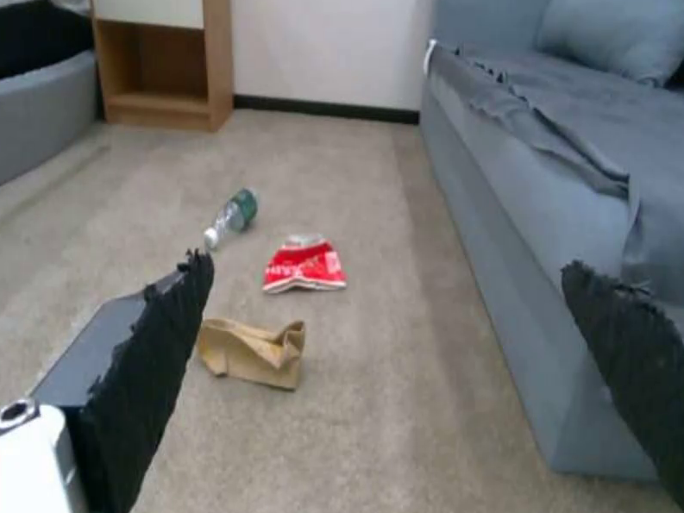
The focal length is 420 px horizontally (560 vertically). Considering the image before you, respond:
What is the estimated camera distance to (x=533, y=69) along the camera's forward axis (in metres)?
1.025

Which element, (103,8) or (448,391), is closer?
(448,391)

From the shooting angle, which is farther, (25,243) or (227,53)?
(227,53)

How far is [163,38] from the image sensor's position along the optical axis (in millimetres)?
1727

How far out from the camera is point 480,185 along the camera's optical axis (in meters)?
0.875

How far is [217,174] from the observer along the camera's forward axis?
1280 millimetres

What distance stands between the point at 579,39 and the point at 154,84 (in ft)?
5.217

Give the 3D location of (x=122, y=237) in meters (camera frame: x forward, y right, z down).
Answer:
(0.960, -0.498, -0.032)

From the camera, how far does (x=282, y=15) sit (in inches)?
68.80

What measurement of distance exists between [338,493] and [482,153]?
1.833 feet

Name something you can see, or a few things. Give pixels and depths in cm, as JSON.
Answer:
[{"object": "bag", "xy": [252, 353], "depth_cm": 65.1}]

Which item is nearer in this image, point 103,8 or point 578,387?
point 578,387

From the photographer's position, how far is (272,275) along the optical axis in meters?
0.849

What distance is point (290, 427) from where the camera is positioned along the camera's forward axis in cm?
60.2

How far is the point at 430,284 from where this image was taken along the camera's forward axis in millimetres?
906

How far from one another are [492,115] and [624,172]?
1.073 feet

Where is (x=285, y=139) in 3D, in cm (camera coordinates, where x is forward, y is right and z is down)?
(158.0, -20.8, -32.9)

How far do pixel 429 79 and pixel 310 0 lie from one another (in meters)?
0.612
